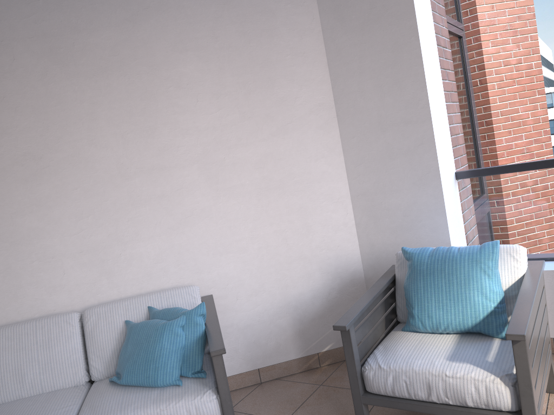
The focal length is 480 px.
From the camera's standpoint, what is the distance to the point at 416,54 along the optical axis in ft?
8.94

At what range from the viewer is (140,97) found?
284 cm

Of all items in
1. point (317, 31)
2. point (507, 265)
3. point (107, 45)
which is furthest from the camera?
point (317, 31)

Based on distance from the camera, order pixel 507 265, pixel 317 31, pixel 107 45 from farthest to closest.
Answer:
pixel 317 31 → pixel 107 45 → pixel 507 265

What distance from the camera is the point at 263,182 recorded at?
9.86 feet

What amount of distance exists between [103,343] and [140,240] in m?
0.62

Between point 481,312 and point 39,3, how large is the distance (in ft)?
9.32

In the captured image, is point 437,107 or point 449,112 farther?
point 449,112

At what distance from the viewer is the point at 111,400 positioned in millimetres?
2275

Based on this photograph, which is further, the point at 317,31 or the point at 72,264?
the point at 317,31

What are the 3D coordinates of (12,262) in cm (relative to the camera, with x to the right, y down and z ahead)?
(-152, 32, 276)

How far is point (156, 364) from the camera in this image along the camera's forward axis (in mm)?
2322

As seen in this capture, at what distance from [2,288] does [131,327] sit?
2.78 ft

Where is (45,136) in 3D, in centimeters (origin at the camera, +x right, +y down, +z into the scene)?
(-133, -40, 275)

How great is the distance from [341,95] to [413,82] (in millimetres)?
460

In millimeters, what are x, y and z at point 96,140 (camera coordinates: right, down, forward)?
(-1057, -390, 2802)

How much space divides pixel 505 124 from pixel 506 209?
250 cm

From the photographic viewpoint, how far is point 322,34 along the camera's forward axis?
302 cm

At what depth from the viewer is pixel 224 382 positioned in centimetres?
220

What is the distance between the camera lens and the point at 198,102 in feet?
9.51

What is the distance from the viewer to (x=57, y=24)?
273cm

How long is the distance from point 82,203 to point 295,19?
1704mm

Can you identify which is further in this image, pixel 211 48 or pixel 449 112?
pixel 449 112
